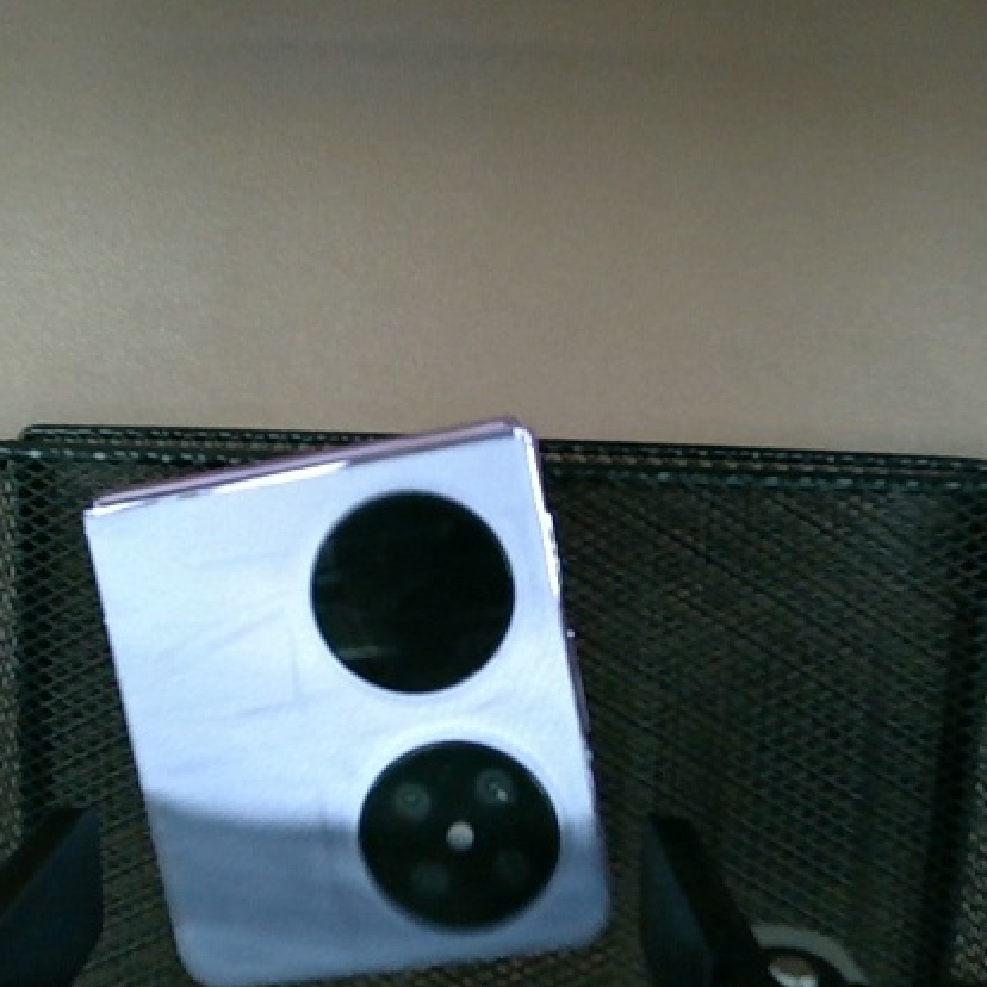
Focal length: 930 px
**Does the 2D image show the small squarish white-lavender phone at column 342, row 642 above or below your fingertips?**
above

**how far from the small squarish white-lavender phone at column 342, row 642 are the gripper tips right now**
0.043 m

